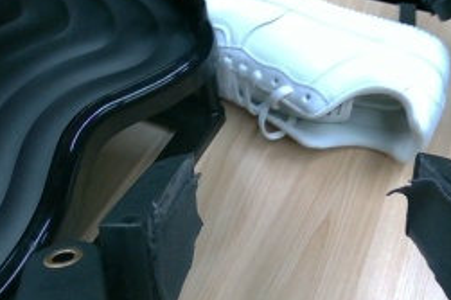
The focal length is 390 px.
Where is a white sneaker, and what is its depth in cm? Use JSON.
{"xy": [333, 70], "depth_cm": 29.9}
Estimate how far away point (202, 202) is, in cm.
32.8
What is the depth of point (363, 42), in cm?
31.3
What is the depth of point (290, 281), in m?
0.290
